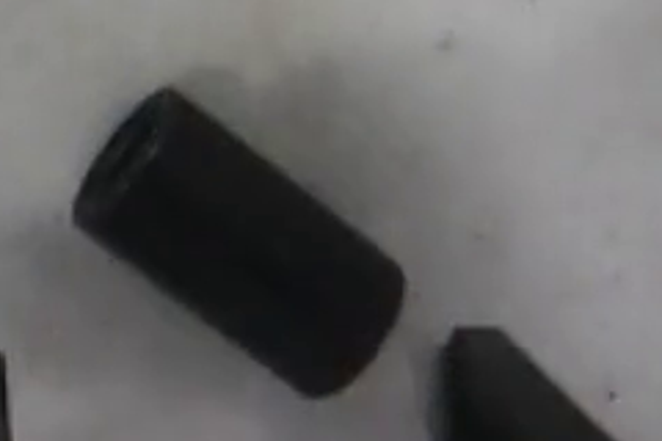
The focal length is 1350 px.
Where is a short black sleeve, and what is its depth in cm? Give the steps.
Position in the image: (241, 241)
Edge pixels: (105, 142), (379, 347)
Size in the image = sqrt((379 - 105)^2 + (347 - 142)^2) = 342 px
Real size ≈ 4.0 cm
Depth = focal length * real size / size in the image = 1350 * 4.0 / 342 = 15.8 cm
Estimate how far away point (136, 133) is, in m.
0.155
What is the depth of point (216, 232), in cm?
15.0
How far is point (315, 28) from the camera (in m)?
0.158
